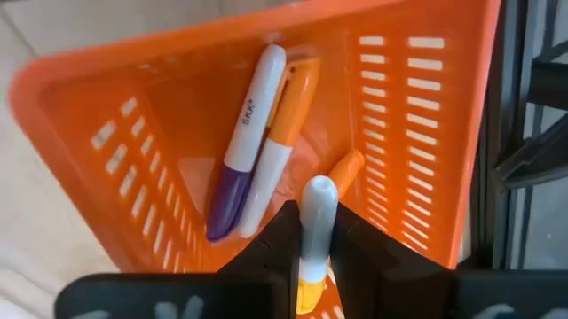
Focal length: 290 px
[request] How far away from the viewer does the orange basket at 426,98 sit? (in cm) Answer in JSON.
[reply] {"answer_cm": 10.3}
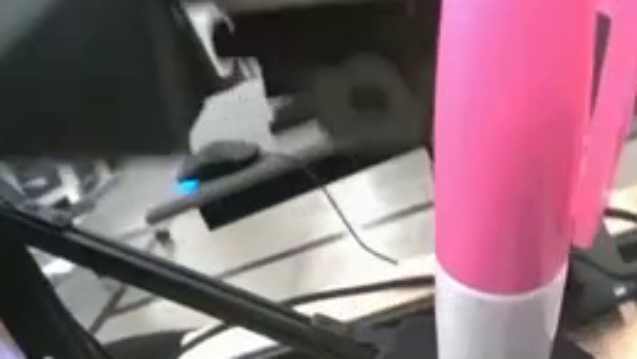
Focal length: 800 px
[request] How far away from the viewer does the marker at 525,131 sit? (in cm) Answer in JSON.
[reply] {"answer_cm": 6.3}
